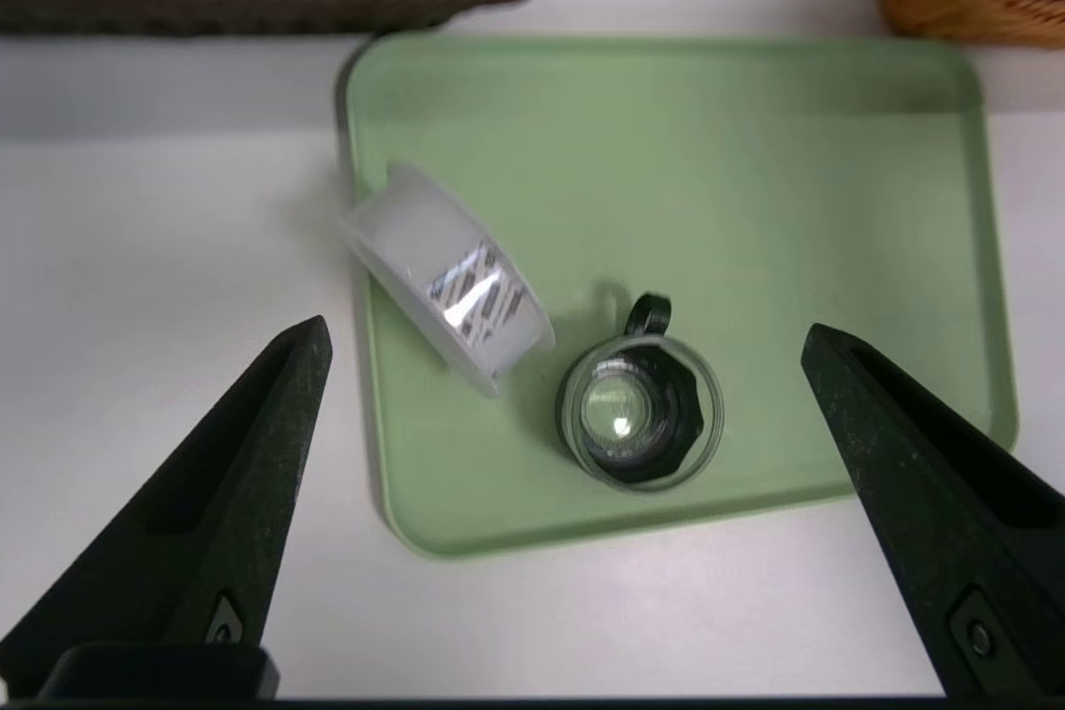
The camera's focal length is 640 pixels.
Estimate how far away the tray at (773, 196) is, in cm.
36.2
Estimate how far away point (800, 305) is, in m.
0.38
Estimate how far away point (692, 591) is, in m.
0.35
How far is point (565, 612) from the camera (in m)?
0.34
